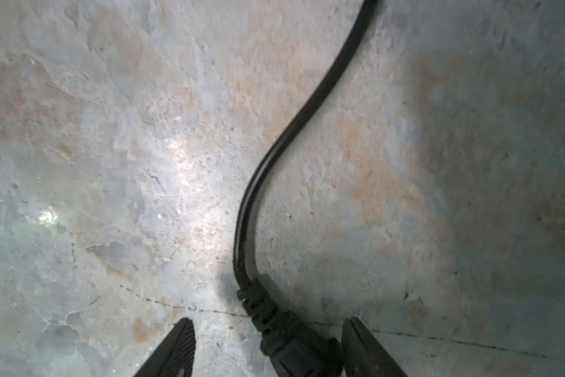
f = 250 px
depth from camera for the black plug seen at (307, 360)
Use meters.
=> 0.095 m.
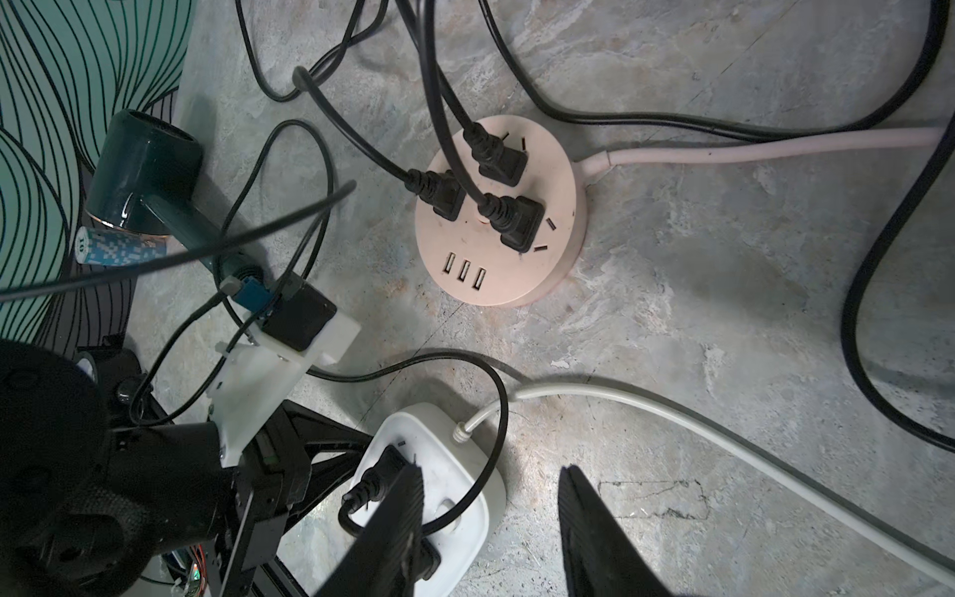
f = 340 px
depth from camera for the black plug seen at (502, 162)
Use meters.
=> 0.185 m.
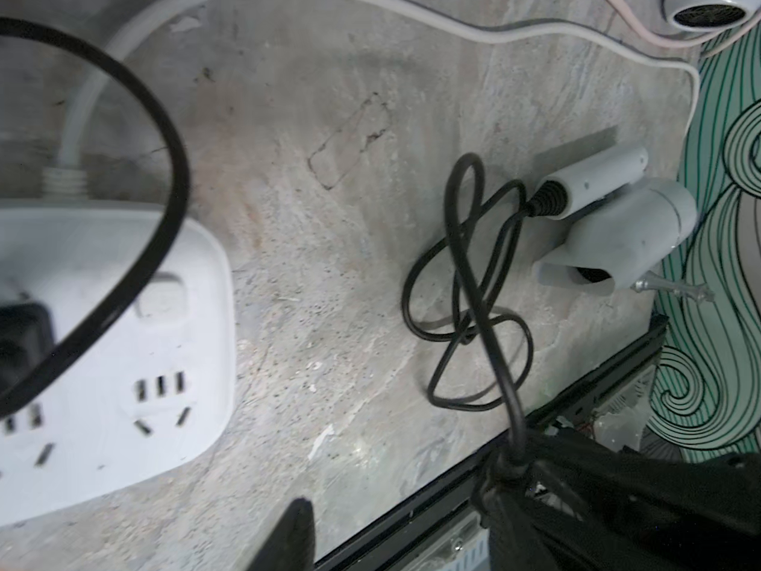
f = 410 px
depth from camera for the square white socket hub seen at (138, 409)
Use meters.
=> 0.149 m.
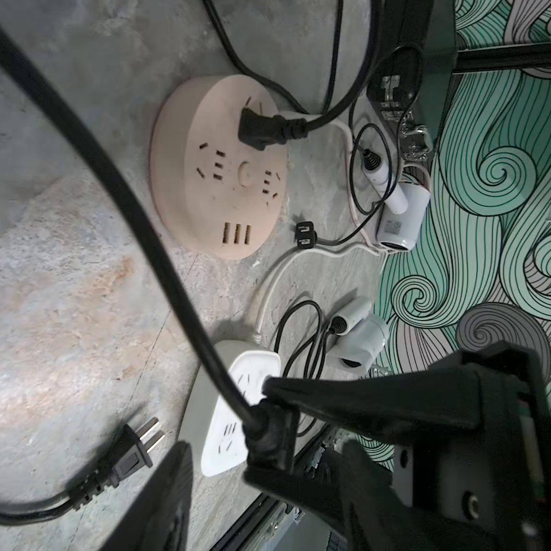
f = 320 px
depth from camera for the square white socket hub seen at (210, 427)
Use meters.
=> 0.241 m.
